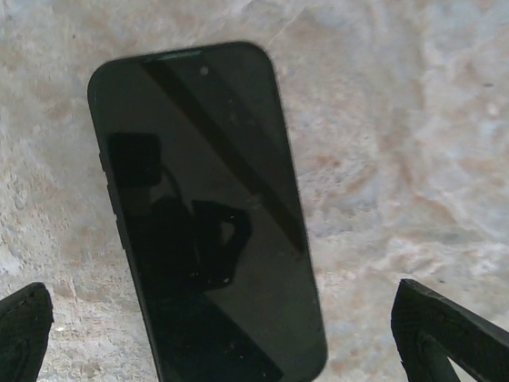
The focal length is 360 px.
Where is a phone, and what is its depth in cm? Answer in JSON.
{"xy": [188, 121], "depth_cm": 13.8}
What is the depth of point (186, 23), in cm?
14.6
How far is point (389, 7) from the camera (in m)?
0.173
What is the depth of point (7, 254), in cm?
13.1
